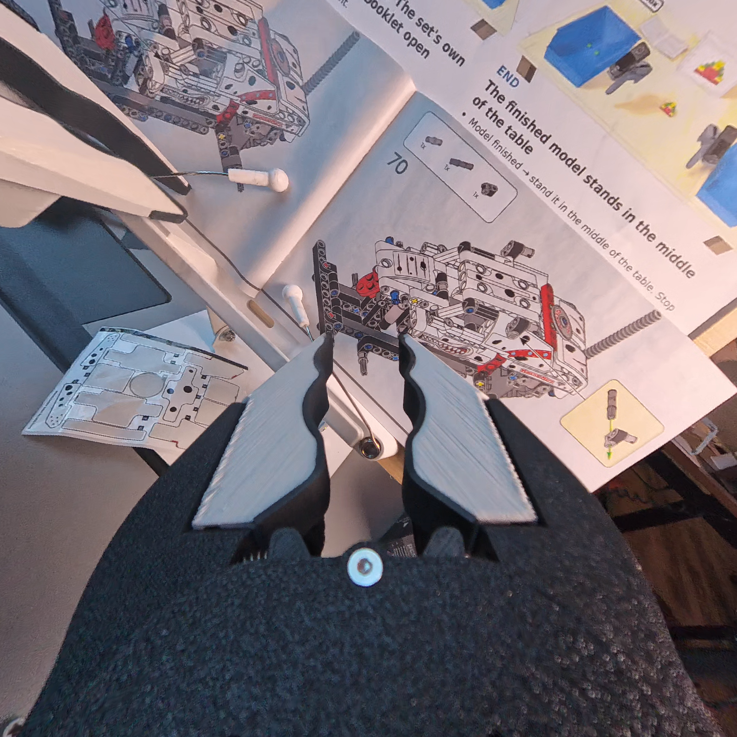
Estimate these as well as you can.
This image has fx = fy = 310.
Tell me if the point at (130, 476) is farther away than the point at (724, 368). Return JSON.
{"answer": false}
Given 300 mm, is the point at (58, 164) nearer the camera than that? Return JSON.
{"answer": true}
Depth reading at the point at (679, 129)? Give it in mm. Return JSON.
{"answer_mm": 125}
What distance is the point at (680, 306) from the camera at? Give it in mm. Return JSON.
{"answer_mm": 132}
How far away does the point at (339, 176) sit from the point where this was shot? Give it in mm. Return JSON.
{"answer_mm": 148}
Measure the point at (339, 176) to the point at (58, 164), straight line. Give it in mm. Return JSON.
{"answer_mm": 106}
